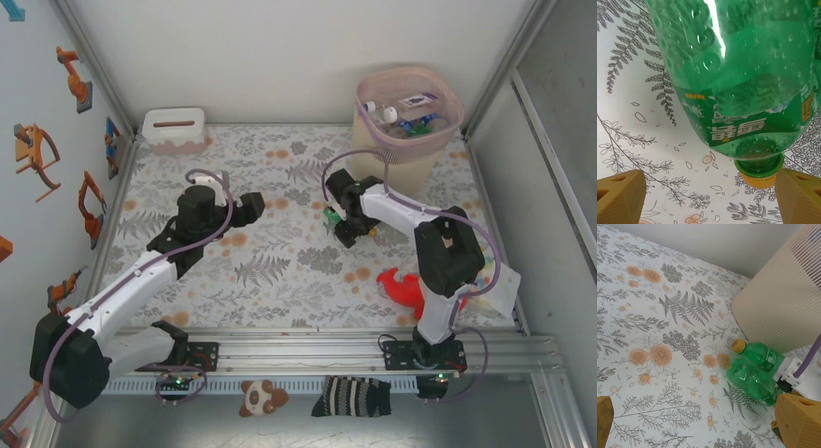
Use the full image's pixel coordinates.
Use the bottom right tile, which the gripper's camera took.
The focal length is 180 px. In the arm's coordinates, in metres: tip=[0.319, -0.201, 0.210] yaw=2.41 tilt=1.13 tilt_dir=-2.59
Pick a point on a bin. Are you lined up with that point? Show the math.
Bin: at (795, 294)
Where the gripper would land if lowered vertically: (617, 440)
Gap right in the picture ≈ 0.253 m
Gap up in the picture ≈ 0.246 m
Picture right, in the arm's axes = (cos(yaw), sin(yaw)) = (cos(2.41), sin(2.41)) = (-0.744, 0.668)
Picture up, in the arm's axes = (-sin(yaw), cos(yaw)) = (-0.668, -0.744)
Move = gap right · picture right + gap up · picture up = 0.253 · (-0.744, 0.668) + 0.246 · (-0.668, -0.744) = (-0.353, -0.014) m
New position = tip + move = (0.319, -0.201) + (-0.353, -0.014) = (-0.034, -0.215) m
Distance to move = √((-0.353)² + (-0.014)²) = 0.353 m
Lined up (within 0.02 m)? 0.353 ≥ 0.02, so no
